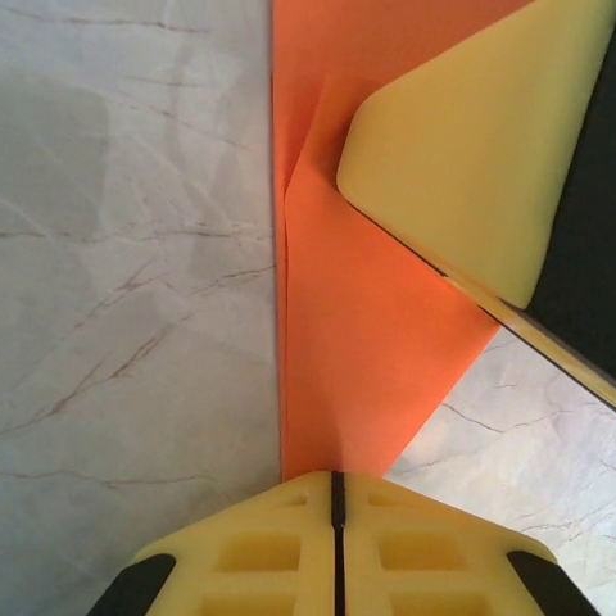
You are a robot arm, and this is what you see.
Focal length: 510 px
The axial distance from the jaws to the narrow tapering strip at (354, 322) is 1.1 cm.
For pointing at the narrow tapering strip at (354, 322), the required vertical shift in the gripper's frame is up.
